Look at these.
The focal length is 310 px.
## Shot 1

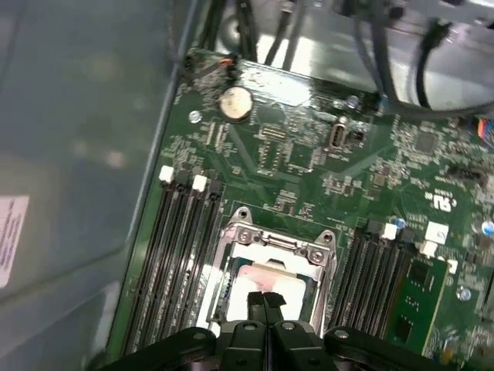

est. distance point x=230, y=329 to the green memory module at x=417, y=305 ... 0.12 m
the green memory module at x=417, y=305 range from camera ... 0.17 m
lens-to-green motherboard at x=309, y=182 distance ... 0.20 m
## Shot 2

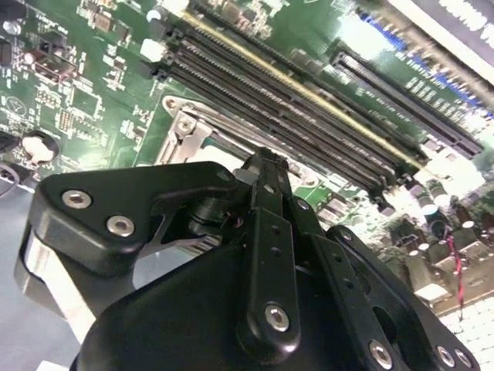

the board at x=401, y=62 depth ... 0.14 m
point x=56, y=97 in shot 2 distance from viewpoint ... 0.18 m
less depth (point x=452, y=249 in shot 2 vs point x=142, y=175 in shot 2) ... Point x=142, y=175 in shot 2
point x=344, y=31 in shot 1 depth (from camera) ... 0.21 m
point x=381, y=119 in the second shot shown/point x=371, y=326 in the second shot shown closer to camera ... Point x=371, y=326 in the second shot shown
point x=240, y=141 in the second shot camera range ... 0.17 m
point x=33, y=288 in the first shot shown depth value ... 0.11 m
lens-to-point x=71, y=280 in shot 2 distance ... 0.06 m
